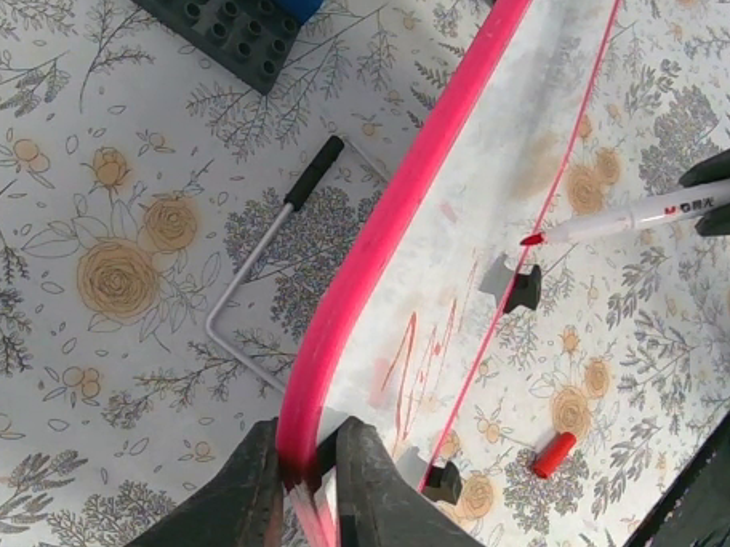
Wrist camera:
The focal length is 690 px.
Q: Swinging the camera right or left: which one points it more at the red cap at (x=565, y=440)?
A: right
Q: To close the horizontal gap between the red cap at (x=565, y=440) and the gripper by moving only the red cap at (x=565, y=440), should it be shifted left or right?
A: left
